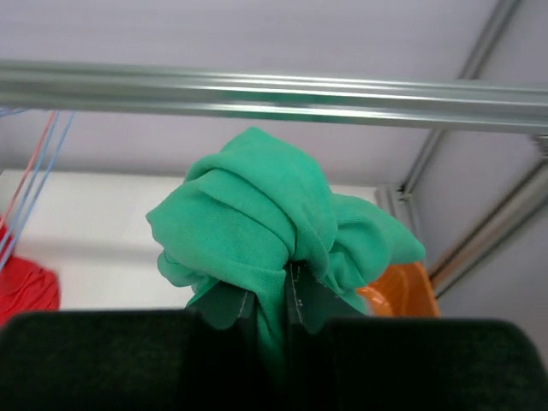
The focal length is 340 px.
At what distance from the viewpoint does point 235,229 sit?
0.331 ft

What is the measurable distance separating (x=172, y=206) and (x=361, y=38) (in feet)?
1.965

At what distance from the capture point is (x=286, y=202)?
103 mm

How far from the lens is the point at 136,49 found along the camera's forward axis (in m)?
0.619

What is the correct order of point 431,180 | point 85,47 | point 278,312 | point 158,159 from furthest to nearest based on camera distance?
point 158,159 → point 431,180 → point 85,47 → point 278,312

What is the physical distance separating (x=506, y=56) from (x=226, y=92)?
0.487m

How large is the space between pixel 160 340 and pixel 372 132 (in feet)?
2.620

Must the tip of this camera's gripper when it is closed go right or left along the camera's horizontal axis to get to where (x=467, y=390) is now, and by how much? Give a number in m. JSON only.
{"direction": "right", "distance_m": 0.019}

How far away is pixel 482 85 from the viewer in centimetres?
29.8

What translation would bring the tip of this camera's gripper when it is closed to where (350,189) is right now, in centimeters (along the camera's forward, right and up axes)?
(74.0, 20.3, 7.2)

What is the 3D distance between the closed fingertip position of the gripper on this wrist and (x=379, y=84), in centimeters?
21.3

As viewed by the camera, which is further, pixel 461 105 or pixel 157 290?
pixel 157 290

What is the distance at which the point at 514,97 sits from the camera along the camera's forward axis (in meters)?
0.298

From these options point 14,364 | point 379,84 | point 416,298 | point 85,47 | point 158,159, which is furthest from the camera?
point 158,159

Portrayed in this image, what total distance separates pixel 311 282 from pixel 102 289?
28.29 inches

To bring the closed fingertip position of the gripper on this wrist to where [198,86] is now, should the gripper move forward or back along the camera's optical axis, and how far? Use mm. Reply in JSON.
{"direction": "forward", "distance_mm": 138}

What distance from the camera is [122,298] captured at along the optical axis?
2.247 feet

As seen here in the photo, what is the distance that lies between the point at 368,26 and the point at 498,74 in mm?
227

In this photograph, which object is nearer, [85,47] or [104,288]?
[85,47]

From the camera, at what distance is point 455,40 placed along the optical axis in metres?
0.584

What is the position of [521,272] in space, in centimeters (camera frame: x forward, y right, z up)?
(43.9, 32.7, -8.3)

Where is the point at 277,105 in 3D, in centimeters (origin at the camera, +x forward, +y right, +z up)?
(29.4, 0.2, 9.2)

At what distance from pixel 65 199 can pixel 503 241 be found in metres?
0.921

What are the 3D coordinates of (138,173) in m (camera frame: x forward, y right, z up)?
(0.898, -0.369, 0.099)

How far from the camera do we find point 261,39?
1.963 ft

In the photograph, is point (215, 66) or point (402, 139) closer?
point (215, 66)

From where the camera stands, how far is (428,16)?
0.554 meters
